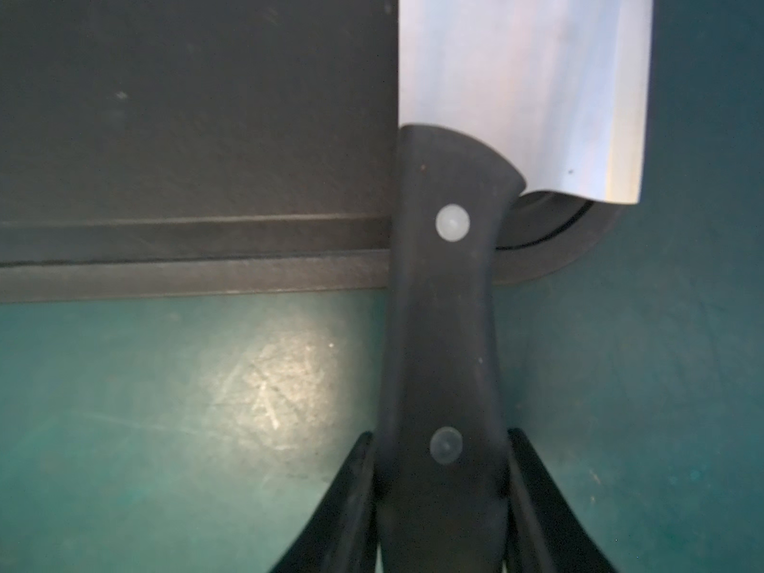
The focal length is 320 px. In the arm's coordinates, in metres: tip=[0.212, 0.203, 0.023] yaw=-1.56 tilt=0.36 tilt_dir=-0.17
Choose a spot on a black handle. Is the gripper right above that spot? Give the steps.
Black handle: at (441, 492)
Going straight down, the gripper lands at: (444, 466)
Gap right in the image: about -0.003 m
Gap up in the image: about 0.007 m, after correcting for the viewing angle (in raw pixels, the point is below the landing spot)
Image right, in the arm's axes = (cos(yaw), sin(yaw)) = (cos(-1.56), sin(-1.56)) = (0.011, -1.000)
Image up, in the arm's axes = (-sin(yaw), cos(yaw)) = (1.000, 0.011)
Move = gap right * image right + gap up * image up = -0.003 * (0.011, -1.000) + 0.007 * (1.000, 0.011) = (0.007, 0.003) m
Target = tip + move = (0.212, 0.203) + (0.007, 0.003) = (0.219, 0.206) m
Length of the move = sqrt(0.007^2 + 0.003^2) = 0.008 m
Lined up (within 0.02 m)? 0.008 < 0.02, so yes
